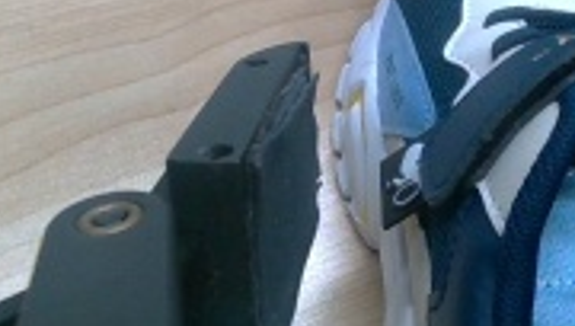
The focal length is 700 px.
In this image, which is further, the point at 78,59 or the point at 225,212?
the point at 78,59

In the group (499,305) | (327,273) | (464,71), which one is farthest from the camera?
(327,273)

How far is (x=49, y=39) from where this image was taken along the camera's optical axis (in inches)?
8.77

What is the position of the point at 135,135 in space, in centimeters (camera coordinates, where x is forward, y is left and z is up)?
(21.2, 4.2, 0.8)

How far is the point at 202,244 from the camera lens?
0.083 meters

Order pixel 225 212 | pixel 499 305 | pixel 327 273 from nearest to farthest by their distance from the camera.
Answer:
pixel 225 212 < pixel 499 305 < pixel 327 273

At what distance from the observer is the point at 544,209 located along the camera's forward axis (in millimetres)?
118

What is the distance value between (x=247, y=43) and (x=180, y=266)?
0.163 metres

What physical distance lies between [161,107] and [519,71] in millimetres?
122

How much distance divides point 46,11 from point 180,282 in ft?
0.581

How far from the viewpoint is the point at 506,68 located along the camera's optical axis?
133 mm

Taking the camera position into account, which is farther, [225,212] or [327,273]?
[327,273]

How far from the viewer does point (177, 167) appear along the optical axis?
81mm

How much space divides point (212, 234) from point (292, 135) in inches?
0.73

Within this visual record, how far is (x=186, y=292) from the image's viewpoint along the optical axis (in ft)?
0.265

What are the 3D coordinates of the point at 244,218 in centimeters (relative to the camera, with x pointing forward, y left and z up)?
(8.1, 0.4, -0.6)

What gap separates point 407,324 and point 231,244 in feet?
0.280

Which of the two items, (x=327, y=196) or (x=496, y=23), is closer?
(x=496, y=23)

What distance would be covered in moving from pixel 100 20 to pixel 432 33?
4.18 inches

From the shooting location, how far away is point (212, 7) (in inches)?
9.31

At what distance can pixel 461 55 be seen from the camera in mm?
172

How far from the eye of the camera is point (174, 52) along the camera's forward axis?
0.743ft

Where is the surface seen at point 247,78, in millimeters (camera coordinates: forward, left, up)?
(100, 5, 12)
